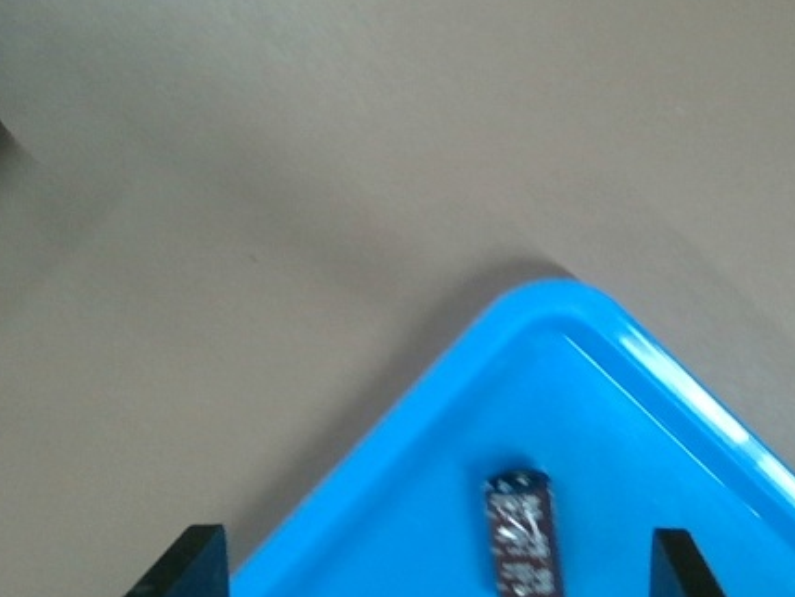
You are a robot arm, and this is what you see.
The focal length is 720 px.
Projected onto the approach axis, the distance from the fingertips to the capacitor near (523, 549) comes to 5.0 inches.
Projected onto the approach axis, the distance from the fingertips to the tray near (664, 399) comes to 5.1 inches.
Seen from the wrist camera, the capacitor near (523, 549) is offset from the fingertips by 1.0 inches to the right.
In the tool frame, the up-or-down offset from the tool line to the tray near (664, 399) is 0.3 inches up.
With respect to the fingers, the tray near (664, 399) is located on the right.
